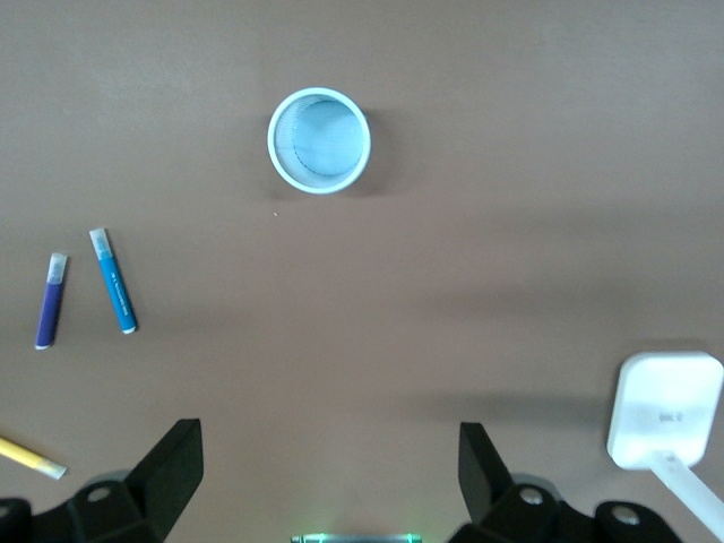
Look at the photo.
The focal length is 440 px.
What depth would a depth sensor at the camera report for the light blue cup at <319, 140>? A rough figure will do.
Answer:
Approx. 47 cm.
What depth would a depth sensor at the camera report for the spot at pixel <587, 326>? A rough figure will do.
Answer:
Approx. 53 cm.
What depth would a depth sensor at the camera report for the spot at pixel <514, 141>? A rough figure will do.
Answer:
Approx. 47 cm.
